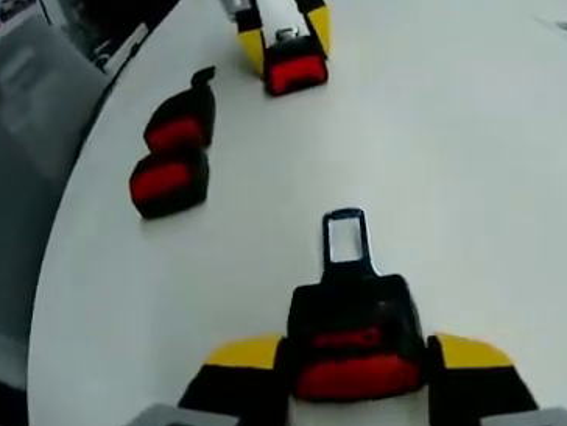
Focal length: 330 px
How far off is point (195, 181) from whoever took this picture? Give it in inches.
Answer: 7.6in
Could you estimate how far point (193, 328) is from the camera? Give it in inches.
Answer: 6.2in
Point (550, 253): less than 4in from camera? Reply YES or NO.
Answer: NO
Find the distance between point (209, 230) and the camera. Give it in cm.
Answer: 19.4cm
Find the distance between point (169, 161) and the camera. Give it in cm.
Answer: 19.4cm
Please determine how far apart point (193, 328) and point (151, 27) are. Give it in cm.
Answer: 116.5cm
